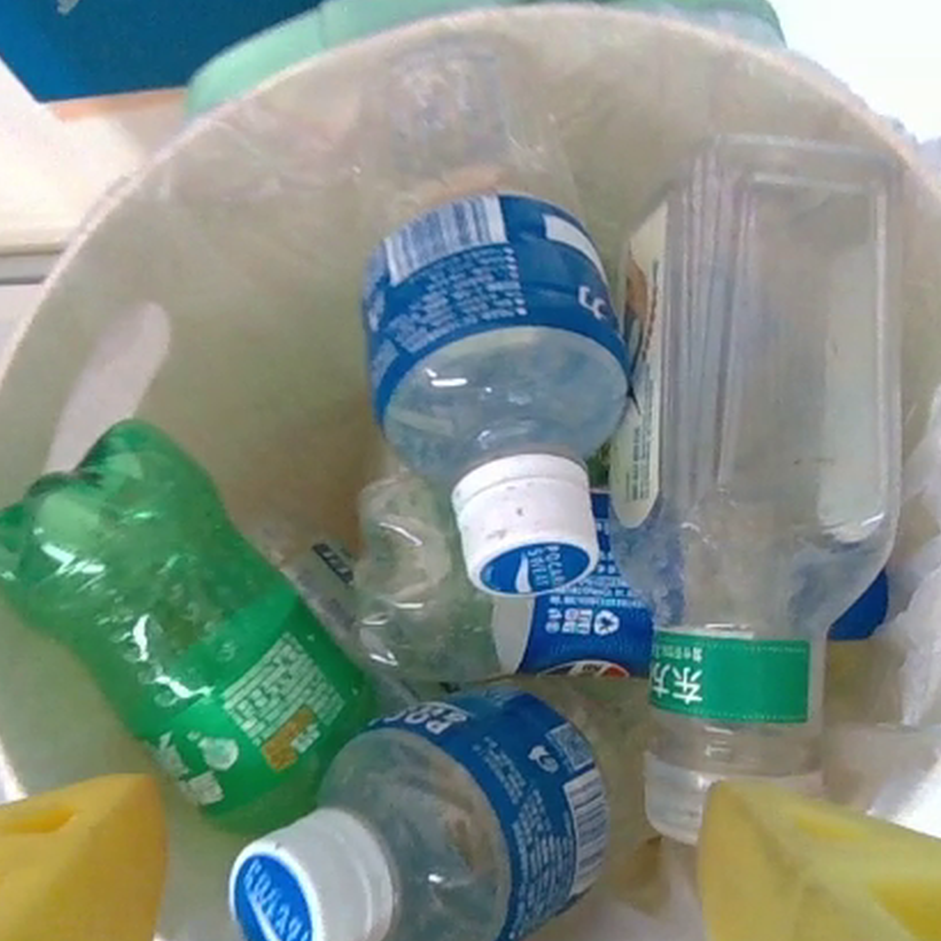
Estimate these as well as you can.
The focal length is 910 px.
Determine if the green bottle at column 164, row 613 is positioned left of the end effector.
yes
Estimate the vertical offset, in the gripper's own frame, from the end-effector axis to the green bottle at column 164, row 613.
down: 6.0 cm
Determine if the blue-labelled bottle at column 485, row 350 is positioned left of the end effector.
no
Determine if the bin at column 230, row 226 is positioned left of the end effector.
yes
